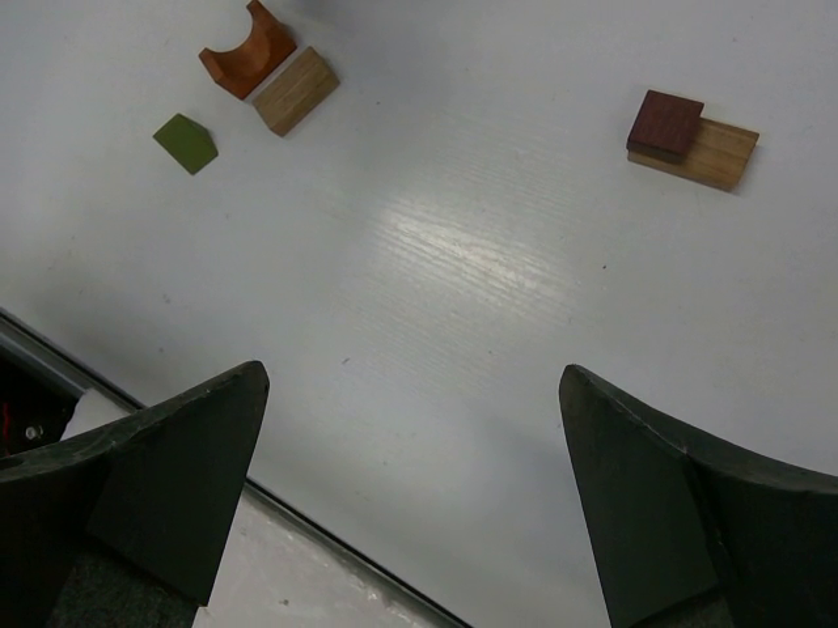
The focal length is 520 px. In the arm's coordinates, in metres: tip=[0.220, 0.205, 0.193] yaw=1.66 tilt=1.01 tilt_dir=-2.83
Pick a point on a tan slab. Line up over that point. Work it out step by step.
Tan slab: at (723, 157)
Spot straight below the gripper: (518, 369)
Gap right in the image: about 0.115 m
Gap up in the image: about 0.113 m
Image right, in the arm's axes = (cos(yaw), sin(yaw)) = (cos(1.66), sin(1.66)) = (-0.089, 0.996)
Image up, in the arm's axes = (-sin(yaw), cos(yaw)) = (-0.996, -0.089)
Move = gap right * image right + gap up * image up = 0.115 * (-0.089, 0.996) + 0.113 * (-0.996, -0.089) = (-0.123, 0.104) m
New position = tip + move = (0.220, 0.205) + (-0.123, 0.104) = (0.097, 0.309) m
Distance to move = sqrt((-0.123)^2 + 0.104^2) = 0.161 m
Already lined up (within 0.02 m)? 0.161 >= 0.02, so no
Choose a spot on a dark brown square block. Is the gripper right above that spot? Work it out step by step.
Dark brown square block: at (667, 124)
Spot straight below the gripper: (518, 369)
Gap right in the image: about 0.087 m
Gap up in the image: about 0.129 m
Image right, in the arm's axes = (cos(yaw), sin(yaw)) = (cos(1.66), sin(1.66)) = (-0.089, 0.996)
Image up, in the arm's axes = (-sin(yaw), cos(yaw)) = (-0.996, -0.089)
Move = gap right * image right + gap up * image up = 0.087 * (-0.089, 0.996) + 0.129 * (-0.996, -0.089) = (-0.136, 0.075) m
New position = tip + move = (0.220, 0.205) + (-0.136, 0.075) = (0.084, 0.280) m
Distance to move = sqrt((-0.136)^2 + 0.075^2) = 0.155 m
Lined up (within 0.02 m)? 0.155 >= 0.02, so no
